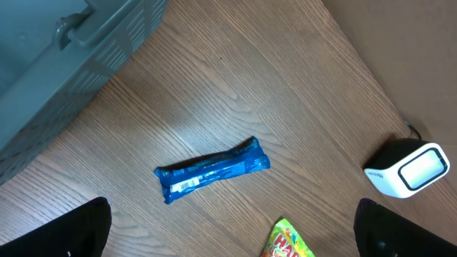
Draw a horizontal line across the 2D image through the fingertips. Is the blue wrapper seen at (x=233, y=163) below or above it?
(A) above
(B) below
(A) above
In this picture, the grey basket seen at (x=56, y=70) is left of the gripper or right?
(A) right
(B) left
(B) left
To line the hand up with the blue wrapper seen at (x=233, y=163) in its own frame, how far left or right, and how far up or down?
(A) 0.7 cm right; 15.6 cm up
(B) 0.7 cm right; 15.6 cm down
(B) 0.7 cm right; 15.6 cm down
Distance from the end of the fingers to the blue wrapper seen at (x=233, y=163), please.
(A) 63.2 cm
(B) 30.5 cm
(B) 30.5 cm
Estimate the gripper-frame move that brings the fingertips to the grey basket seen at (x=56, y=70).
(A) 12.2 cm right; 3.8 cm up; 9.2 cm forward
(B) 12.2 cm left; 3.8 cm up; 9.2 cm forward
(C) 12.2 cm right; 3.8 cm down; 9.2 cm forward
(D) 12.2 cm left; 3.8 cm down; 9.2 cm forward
(B) 12.2 cm left; 3.8 cm up; 9.2 cm forward
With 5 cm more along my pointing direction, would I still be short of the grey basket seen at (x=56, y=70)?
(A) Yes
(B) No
(A) Yes
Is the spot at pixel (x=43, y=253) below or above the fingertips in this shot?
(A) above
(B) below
(B) below
